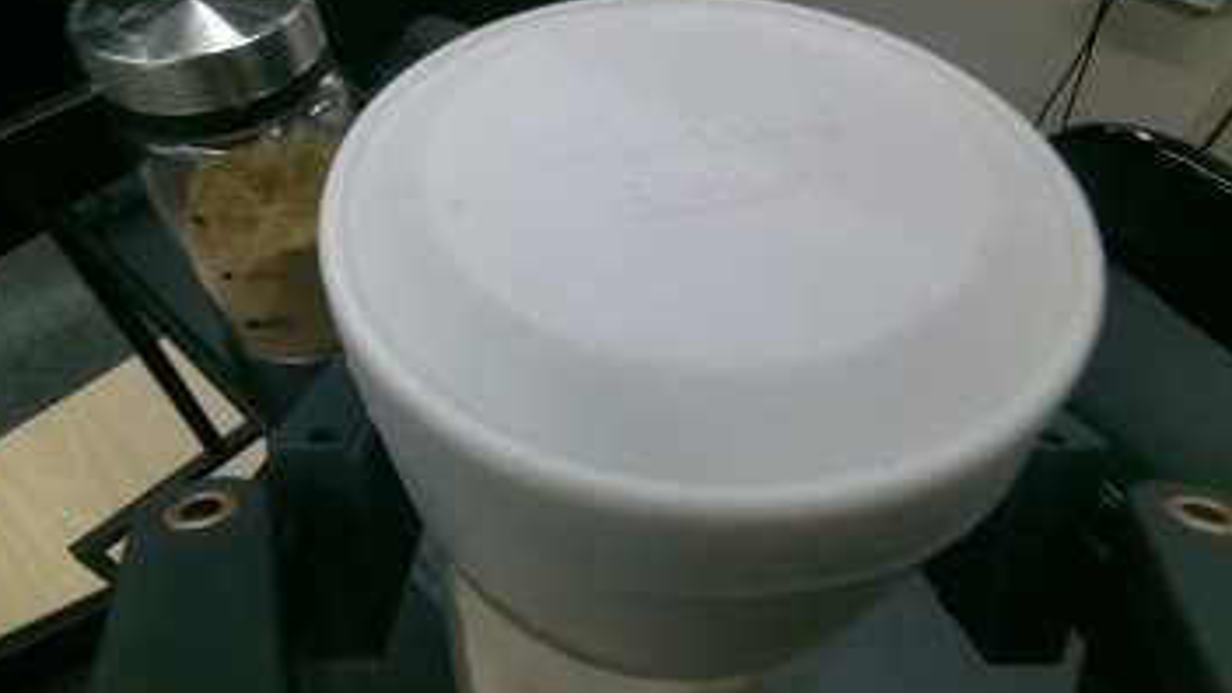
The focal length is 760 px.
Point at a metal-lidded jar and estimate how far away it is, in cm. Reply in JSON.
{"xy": [232, 138], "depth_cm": 18.5}
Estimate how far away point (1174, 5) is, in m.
1.456
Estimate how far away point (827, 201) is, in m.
0.065
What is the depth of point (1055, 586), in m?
0.077
